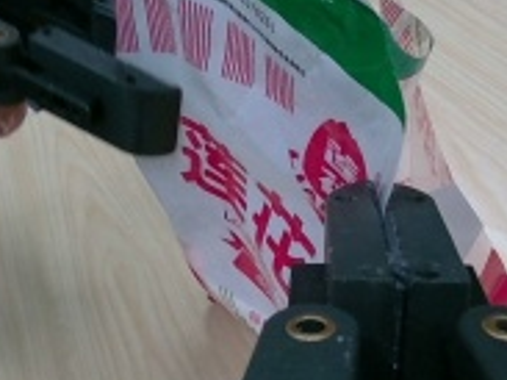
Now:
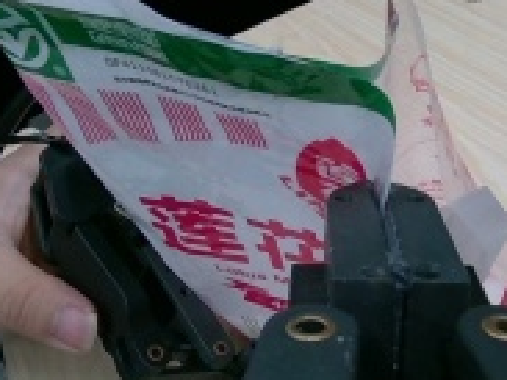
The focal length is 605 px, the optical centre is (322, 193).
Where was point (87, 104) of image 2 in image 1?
moved
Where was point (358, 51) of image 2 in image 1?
hidden
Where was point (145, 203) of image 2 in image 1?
moved
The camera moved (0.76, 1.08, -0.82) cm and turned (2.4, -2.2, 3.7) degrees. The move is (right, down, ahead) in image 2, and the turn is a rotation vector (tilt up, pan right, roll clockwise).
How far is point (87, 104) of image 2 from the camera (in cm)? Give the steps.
In image 1: it moved, so can't triangulate
Depth by eye ~ 13.0 cm
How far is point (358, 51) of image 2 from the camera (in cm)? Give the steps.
In image 1: hidden, so can't triangulate
Depth by eye ~ 43.6 cm
